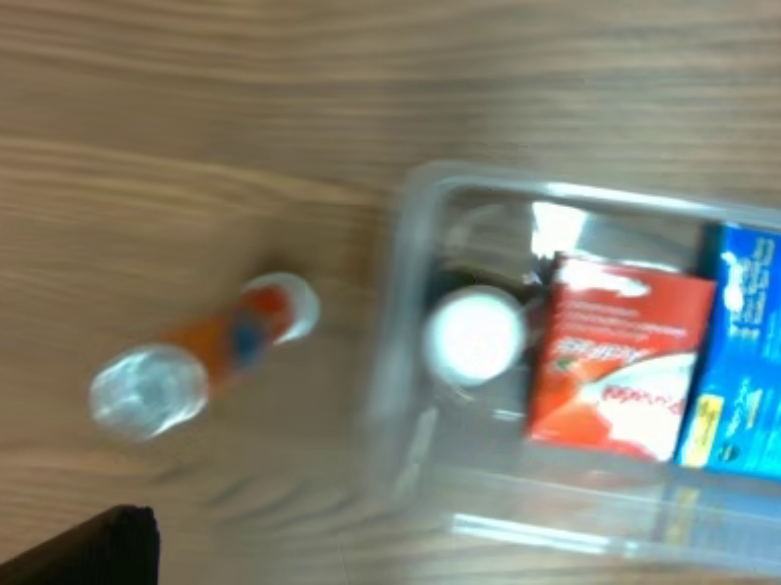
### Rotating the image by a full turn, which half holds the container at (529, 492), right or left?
right

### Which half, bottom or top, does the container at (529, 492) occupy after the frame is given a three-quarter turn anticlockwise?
bottom

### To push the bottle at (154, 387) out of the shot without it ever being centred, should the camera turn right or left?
right

